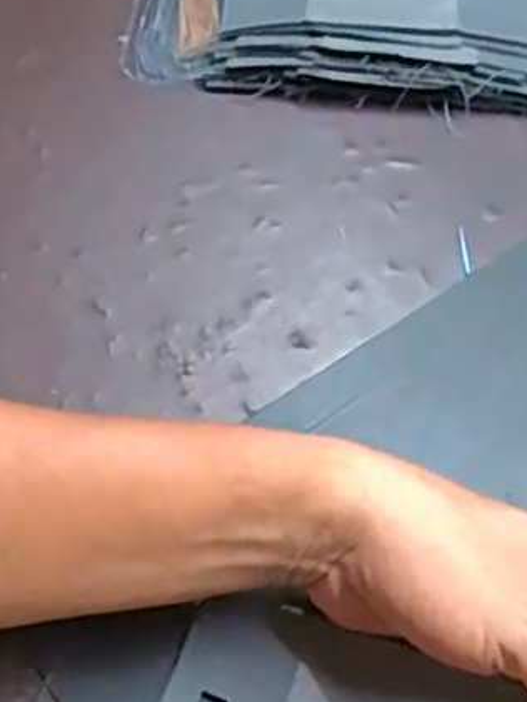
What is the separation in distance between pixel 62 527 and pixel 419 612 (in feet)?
0.391

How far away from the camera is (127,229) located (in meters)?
0.485

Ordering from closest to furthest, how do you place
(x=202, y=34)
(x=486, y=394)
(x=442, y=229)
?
1. (x=486, y=394)
2. (x=442, y=229)
3. (x=202, y=34)

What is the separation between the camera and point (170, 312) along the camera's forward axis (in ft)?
1.506

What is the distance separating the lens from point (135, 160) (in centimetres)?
51.1

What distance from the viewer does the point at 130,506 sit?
1.022 ft

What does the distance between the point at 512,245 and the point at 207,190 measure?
15.7cm

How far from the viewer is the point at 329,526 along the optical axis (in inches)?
12.41

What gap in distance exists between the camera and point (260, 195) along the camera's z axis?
49.9 cm

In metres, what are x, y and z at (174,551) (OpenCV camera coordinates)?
(-0.030, 0.068, 0.319)

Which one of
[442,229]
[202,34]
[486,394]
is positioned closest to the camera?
[486,394]

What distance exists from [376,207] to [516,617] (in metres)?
0.255

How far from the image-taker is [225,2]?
546 millimetres

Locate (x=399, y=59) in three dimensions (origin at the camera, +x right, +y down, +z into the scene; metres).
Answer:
(0.073, -0.156, 0.520)

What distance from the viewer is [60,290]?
468mm

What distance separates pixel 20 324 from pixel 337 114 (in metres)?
0.208

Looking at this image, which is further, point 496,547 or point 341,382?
point 341,382

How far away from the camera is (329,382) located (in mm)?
439

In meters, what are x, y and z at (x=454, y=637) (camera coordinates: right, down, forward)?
(0.060, 0.090, 0.297)

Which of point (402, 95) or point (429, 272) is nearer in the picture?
point (429, 272)

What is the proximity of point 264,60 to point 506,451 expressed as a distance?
0.829ft

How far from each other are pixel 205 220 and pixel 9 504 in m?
0.226

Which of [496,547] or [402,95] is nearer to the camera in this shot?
[496,547]
